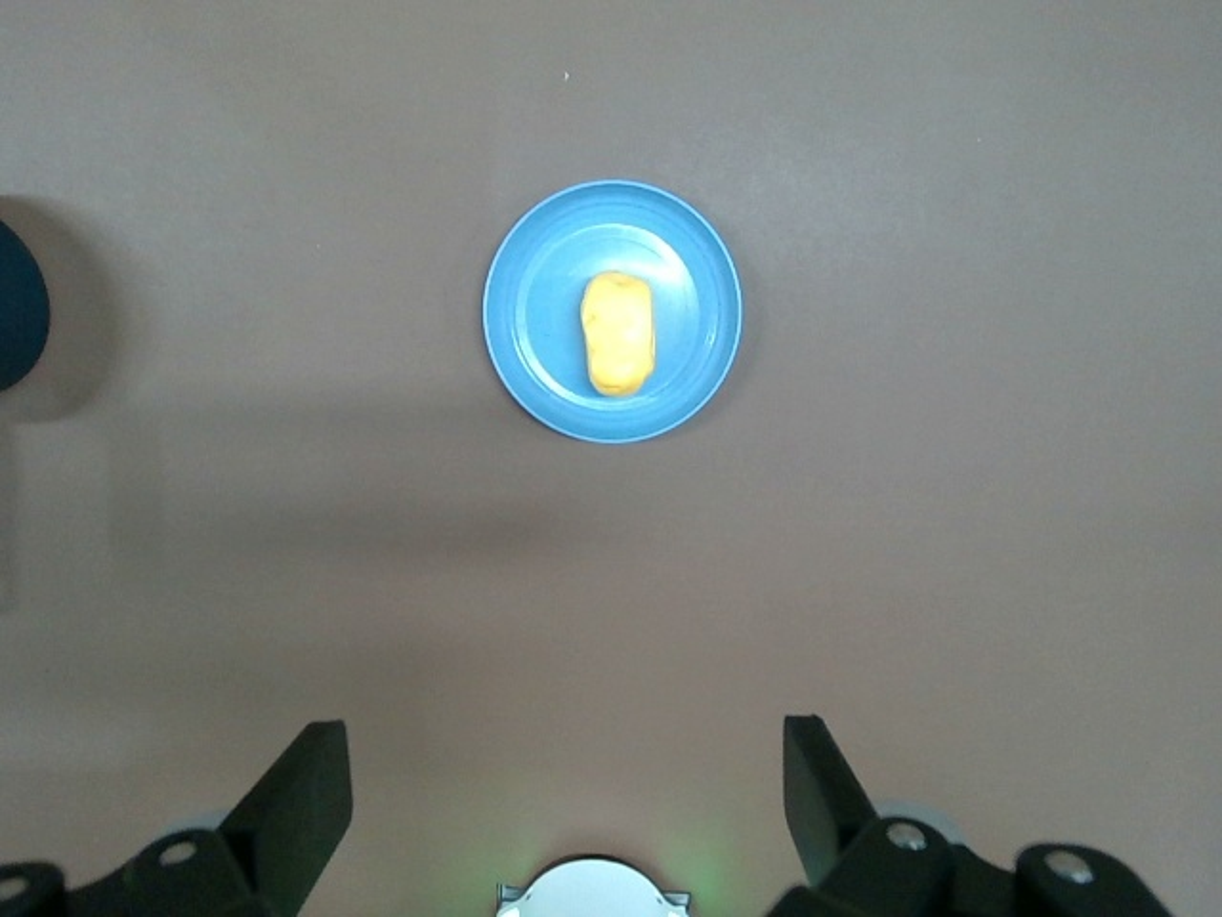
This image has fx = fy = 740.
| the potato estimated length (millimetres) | 92 |
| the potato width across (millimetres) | 51 |
